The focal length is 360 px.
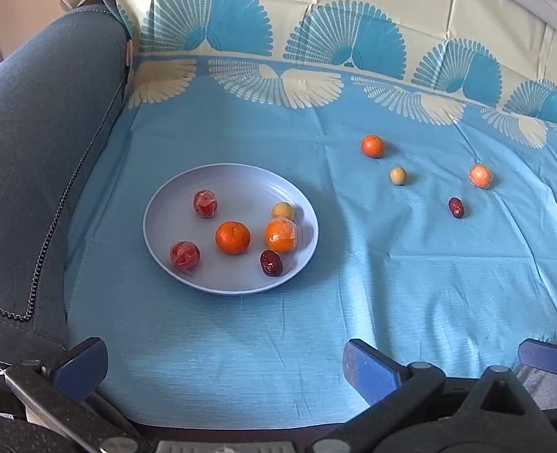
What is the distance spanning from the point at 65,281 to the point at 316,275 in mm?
276

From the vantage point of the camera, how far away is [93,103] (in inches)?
18.27

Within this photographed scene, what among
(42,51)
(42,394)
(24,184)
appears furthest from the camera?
(42,51)

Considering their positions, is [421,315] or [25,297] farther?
[421,315]

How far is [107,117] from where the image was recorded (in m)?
0.519

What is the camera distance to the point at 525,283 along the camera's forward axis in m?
0.430

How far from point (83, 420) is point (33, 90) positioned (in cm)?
44.3

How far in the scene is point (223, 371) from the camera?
31.6cm

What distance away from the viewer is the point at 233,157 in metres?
0.523

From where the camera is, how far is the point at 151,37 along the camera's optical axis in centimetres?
61.7

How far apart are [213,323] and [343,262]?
16.6cm

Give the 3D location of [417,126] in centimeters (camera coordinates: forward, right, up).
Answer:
(65.3, 27.5, 19.6)

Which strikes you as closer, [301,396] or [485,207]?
[301,396]

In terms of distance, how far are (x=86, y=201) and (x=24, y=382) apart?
406 mm

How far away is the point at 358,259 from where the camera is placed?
418 millimetres

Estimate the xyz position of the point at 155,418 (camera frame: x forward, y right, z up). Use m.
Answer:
(0.278, -0.106, -0.172)

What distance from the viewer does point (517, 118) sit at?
75.2 centimetres

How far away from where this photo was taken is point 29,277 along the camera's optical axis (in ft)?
0.922

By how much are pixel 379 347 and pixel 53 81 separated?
51.0cm

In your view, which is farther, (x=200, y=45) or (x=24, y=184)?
(x=200, y=45)

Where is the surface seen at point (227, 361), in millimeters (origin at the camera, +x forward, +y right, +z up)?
(322, -46, -127)

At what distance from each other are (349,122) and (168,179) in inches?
13.37

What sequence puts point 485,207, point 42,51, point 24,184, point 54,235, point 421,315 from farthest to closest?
point 485,207
point 42,51
point 421,315
point 54,235
point 24,184
